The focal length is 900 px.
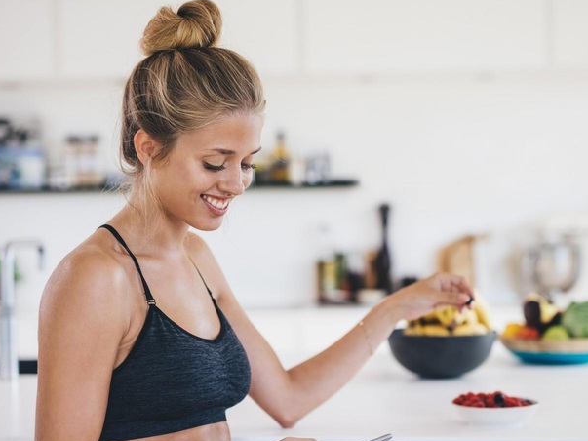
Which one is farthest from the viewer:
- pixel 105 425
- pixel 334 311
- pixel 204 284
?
pixel 334 311

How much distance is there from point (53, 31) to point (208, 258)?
278cm

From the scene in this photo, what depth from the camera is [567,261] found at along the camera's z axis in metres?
3.99

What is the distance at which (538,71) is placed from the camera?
3.94m

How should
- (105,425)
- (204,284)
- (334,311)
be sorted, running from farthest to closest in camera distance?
(334,311), (204,284), (105,425)

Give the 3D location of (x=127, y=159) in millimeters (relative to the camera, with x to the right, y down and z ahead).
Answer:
(-282, -103, 1541)

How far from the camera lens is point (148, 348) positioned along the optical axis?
141cm

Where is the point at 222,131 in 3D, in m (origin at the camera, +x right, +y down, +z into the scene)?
(-0.11, -0.14, 1.46)

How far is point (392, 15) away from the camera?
402 cm

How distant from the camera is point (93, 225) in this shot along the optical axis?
4.59 m

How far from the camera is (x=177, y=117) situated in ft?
4.71

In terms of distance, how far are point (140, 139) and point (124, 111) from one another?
0.08 metres

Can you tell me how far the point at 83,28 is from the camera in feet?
13.7

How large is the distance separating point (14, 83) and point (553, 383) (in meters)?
3.13

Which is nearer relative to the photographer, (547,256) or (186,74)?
(186,74)

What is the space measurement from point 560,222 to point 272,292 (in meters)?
1.43

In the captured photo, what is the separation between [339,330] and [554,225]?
1.10 m

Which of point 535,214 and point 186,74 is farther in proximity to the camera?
point 535,214

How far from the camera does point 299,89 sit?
4.43 meters

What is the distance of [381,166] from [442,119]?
374 mm

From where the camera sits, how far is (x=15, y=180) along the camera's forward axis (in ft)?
14.6

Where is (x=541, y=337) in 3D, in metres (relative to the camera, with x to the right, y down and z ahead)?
(0.64, 0.30, 2.29)
